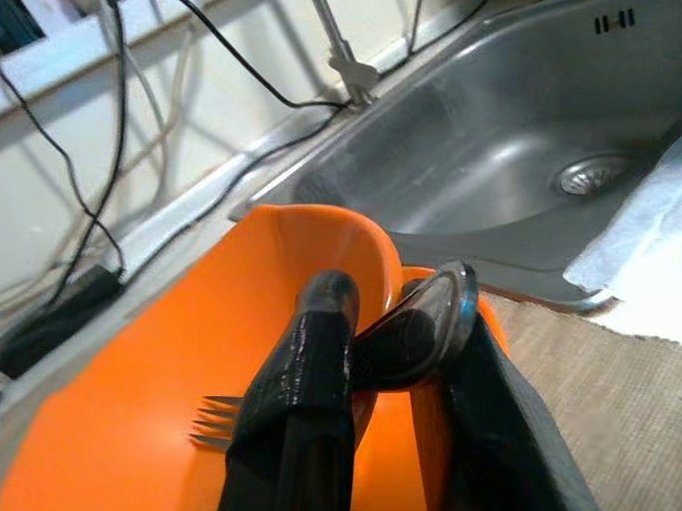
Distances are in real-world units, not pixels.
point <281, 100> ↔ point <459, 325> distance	58.2 cm
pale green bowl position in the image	not in view
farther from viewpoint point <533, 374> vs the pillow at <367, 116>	no pillow in view
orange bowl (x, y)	<152, 421>
